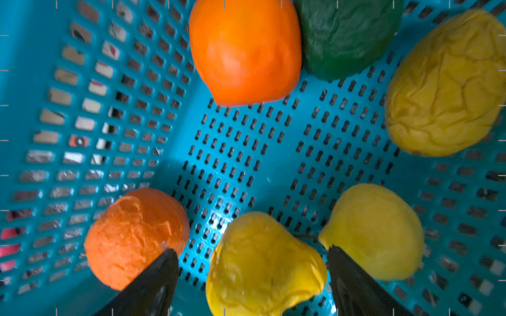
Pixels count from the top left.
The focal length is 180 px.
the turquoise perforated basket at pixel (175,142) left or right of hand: left
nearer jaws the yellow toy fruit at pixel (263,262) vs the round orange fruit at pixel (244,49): the yellow toy fruit
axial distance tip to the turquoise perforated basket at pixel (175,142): 3.7 inches
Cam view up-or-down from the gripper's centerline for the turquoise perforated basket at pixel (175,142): up
